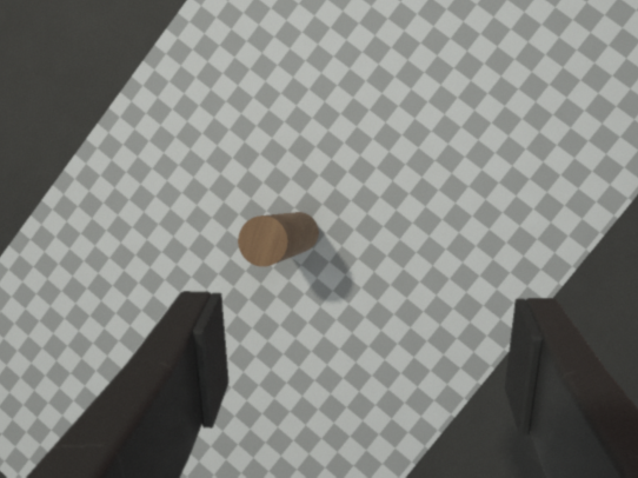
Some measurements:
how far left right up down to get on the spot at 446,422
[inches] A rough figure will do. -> right 2 inches and down 8 inches
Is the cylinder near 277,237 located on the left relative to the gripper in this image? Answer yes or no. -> yes
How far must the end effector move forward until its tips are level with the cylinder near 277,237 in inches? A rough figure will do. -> around 7 inches
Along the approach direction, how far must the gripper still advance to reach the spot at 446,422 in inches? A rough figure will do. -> around 8 inches
